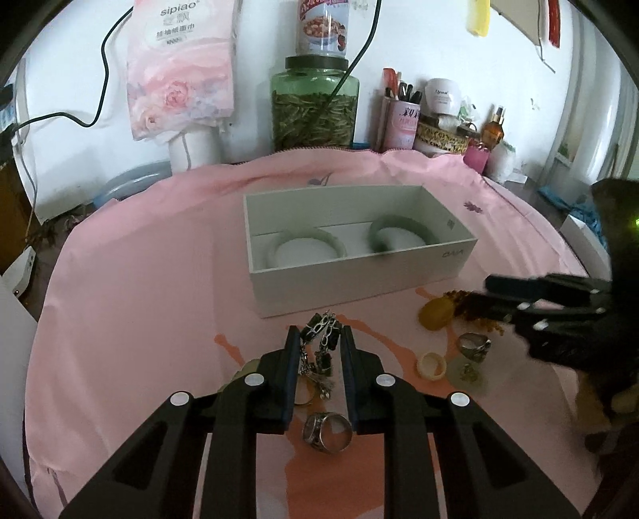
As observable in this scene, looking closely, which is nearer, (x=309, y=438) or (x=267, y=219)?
(x=309, y=438)

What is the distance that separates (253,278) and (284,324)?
0.045m

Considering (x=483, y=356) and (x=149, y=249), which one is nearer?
(x=483, y=356)

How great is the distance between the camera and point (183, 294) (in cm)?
17.5

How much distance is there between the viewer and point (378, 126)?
15.15 inches

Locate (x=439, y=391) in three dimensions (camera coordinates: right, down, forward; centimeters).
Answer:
(8.0, 8.1, 13.7)

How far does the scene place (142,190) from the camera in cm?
28.1

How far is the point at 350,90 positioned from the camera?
10.02 inches

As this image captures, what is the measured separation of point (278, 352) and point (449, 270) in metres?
0.170

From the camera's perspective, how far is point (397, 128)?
337 mm

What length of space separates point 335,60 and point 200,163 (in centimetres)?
21.5

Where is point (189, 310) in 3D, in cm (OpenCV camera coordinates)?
(-9.9, 3.0, 16.6)

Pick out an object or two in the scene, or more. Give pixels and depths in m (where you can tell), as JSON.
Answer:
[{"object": "pink cup", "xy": [399, 124], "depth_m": 0.330}, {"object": "pale jade pendant", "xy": [467, 373], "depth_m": 0.141}, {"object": "tissue pack", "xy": [180, 68]}, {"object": "large silver ring", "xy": [328, 433]}, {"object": "green jar", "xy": [316, 108], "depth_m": 0.259}, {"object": "cream ring", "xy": [431, 365]}]

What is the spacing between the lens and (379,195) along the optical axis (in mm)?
234

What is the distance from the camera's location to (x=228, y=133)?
325 millimetres

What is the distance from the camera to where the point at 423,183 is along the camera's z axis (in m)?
0.339

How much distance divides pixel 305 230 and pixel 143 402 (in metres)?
0.198

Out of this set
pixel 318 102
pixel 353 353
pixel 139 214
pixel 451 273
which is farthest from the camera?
pixel 318 102
